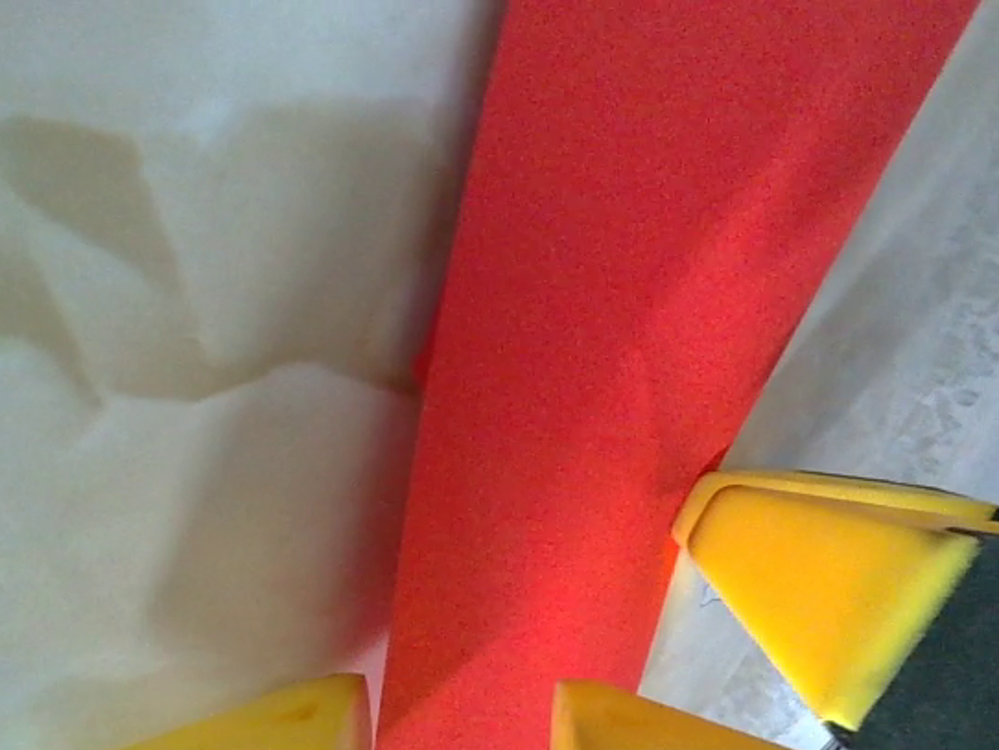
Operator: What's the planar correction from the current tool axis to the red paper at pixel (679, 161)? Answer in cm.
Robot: 2.9 right; 6.4 up
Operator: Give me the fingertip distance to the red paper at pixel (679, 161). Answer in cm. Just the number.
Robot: 7.8
